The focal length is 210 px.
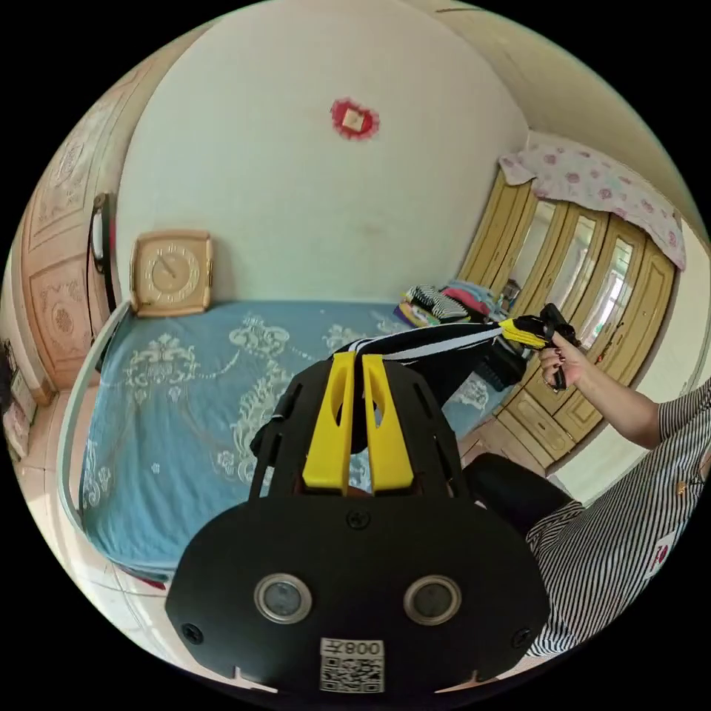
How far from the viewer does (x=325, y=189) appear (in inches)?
28.22

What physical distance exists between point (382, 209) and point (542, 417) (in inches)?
72.19

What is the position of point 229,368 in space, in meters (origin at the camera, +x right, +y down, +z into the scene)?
(-0.365, 0.018, 0.523)

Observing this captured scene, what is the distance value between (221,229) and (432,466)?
952 mm

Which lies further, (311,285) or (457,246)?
(457,246)

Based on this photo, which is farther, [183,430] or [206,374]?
[206,374]

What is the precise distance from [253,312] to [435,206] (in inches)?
49.02

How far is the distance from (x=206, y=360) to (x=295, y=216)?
0.67m

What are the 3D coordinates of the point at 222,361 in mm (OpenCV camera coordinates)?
(-395, -1, 532)

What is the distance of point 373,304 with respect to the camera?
4.242 ft

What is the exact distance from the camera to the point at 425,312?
1115mm

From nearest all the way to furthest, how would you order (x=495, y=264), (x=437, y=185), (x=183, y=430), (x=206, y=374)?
(x=183, y=430) < (x=206, y=374) < (x=437, y=185) < (x=495, y=264)

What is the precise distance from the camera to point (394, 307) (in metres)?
1.36

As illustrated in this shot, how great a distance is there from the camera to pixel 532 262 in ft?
3.62

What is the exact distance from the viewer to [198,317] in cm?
64.8

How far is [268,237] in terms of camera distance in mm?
735

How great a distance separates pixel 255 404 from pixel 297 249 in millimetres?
716

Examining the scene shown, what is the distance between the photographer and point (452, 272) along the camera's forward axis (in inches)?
61.85

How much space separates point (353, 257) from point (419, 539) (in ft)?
3.78

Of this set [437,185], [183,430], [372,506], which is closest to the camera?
[372,506]

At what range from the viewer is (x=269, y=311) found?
0.83m

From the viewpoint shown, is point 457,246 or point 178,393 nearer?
point 178,393

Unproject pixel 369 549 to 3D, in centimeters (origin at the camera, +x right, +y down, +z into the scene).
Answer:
(0.3, 4.7, 4.0)
